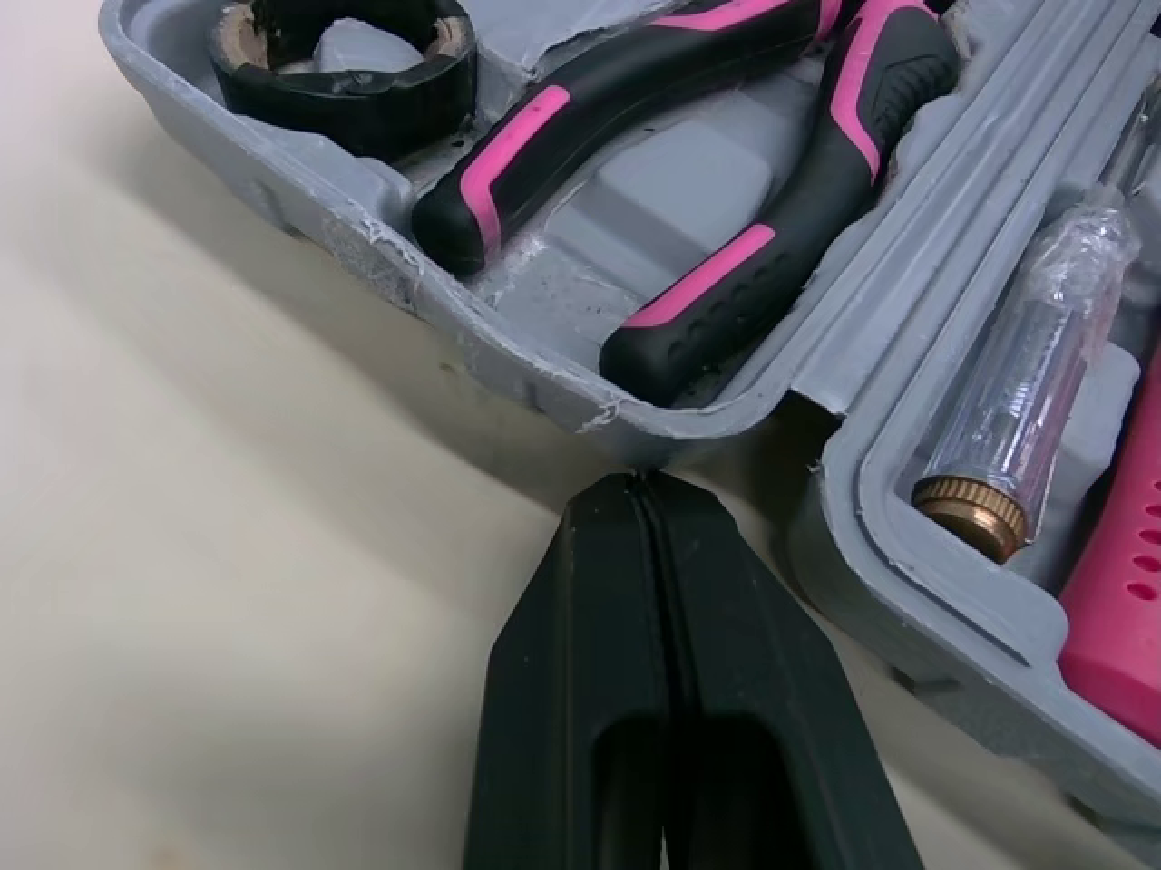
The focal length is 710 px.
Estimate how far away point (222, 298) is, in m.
0.11
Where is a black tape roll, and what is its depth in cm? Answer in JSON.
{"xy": [347, 55], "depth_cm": 11.4}
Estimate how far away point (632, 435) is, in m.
0.08
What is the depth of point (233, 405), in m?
0.10
